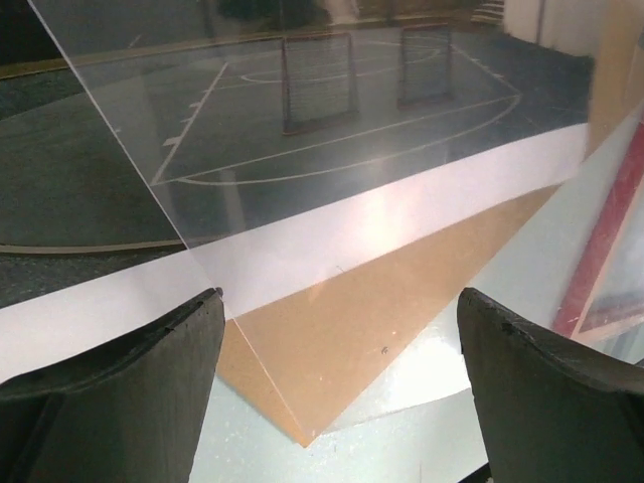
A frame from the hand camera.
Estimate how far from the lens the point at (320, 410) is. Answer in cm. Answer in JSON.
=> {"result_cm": 25.6}
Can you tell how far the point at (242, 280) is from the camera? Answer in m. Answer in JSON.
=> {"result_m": 0.187}
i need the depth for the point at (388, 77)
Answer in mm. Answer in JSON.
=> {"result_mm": 187}
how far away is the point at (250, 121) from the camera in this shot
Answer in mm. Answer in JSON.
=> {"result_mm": 162}
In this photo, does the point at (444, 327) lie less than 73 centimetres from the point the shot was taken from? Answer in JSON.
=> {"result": true}
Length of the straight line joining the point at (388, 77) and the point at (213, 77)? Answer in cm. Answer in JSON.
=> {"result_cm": 7.8}
